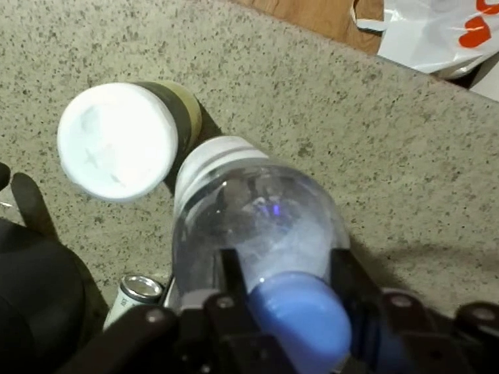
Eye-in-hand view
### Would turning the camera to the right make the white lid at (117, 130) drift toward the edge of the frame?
Yes

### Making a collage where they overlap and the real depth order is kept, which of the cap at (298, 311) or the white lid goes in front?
The cap

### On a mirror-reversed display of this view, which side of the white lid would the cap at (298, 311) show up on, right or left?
Left

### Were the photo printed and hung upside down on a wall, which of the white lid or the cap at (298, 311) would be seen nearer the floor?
The white lid

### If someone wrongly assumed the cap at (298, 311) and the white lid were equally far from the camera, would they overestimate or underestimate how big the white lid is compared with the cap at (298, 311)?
Underestimate

